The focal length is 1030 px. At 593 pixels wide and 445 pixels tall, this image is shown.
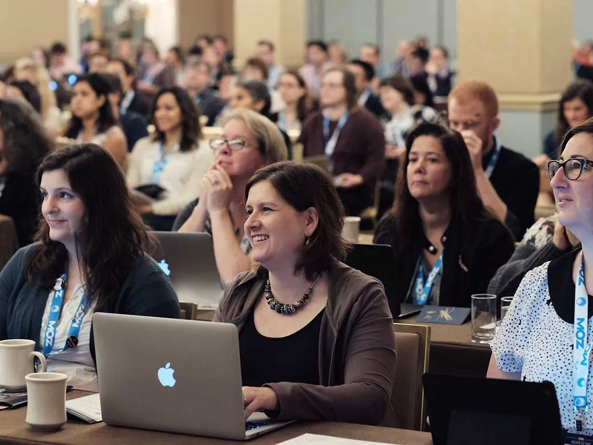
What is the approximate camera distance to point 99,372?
7.24 feet

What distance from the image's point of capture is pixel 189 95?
257 inches

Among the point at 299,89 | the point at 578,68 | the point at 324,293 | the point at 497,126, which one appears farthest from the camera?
the point at 578,68

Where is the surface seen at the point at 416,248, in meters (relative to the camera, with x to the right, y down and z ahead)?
(0.45, 0.10, 3.82)

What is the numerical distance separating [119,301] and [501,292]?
128cm

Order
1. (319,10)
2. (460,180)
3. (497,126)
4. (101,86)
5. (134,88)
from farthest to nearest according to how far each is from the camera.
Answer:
(319,10) → (134,88) → (101,86) → (497,126) → (460,180)

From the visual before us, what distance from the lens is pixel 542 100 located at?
309 inches

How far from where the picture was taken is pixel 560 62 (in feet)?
26.6

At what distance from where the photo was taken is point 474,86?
4986 mm

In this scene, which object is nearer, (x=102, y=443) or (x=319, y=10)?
(x=102, y=443)

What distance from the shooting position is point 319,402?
2.26 metres

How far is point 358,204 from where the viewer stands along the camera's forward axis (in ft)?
23.1

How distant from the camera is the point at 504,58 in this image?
7.90 meters

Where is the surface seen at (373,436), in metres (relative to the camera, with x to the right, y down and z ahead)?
(0.16, 0.44, 2.11)

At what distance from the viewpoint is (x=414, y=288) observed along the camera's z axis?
12.5 ft

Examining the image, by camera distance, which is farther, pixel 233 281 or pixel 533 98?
pixel 533 98

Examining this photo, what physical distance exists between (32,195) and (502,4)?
4085 millimetres

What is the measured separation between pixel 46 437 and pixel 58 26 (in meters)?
14.9

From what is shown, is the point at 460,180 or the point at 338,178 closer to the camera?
the point at 460,180

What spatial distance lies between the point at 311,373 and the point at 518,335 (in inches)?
20.2

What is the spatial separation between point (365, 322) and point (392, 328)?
0.24 ft

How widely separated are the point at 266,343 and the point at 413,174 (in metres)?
1.45

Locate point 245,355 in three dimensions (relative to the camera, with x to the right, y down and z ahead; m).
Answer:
(-0.13, 0.33, 2.55)
